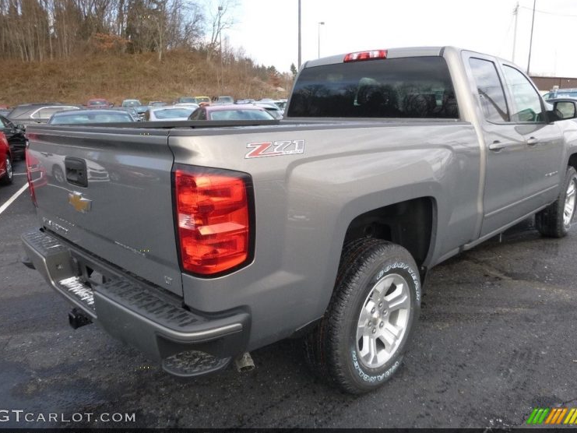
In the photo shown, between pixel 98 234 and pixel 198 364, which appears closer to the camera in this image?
pixel 198 364

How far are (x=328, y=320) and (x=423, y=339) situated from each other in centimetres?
119

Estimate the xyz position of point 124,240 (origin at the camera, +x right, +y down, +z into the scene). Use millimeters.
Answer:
(-790, 114, 2113)

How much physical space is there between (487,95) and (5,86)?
171 feet

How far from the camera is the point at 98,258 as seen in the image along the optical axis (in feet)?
7.89

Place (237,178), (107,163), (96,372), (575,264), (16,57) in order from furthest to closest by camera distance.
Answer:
(16,57) > (575,264) > (96,372) > (107,163) > (237,178)

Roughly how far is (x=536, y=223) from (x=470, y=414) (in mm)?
3671

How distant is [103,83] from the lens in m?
47.4

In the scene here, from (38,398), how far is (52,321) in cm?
100

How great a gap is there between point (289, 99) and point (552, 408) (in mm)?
3403

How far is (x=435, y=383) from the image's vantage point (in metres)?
2.61

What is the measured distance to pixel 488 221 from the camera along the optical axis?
3440 millimetres

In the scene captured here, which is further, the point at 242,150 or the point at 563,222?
the point at 563,222

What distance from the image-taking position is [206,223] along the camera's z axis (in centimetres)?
172

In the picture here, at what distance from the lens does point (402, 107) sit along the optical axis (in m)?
3.54

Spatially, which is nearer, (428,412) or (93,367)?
(428,412)

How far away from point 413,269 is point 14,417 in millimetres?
2403

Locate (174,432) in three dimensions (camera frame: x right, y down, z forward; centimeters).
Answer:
(-60, 112, 228)

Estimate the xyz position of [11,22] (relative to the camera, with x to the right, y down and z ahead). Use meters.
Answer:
(-30.59, -21.37, 48.14)

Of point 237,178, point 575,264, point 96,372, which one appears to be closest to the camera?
point 237,178

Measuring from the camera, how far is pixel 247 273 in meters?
1.82

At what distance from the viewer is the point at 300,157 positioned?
6.39 feet

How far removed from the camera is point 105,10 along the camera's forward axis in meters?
55.2
